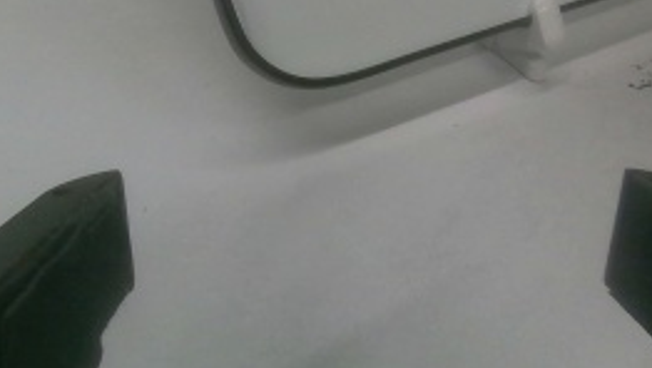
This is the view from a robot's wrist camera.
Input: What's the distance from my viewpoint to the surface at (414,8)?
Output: 19.5 cm
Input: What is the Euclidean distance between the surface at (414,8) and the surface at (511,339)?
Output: 11.7 cm
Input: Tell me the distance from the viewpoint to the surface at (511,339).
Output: 16.1 cm
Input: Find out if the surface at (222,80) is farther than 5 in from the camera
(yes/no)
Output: yes
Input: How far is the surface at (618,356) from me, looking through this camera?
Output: 15.9 cm
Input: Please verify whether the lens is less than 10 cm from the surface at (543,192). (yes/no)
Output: no
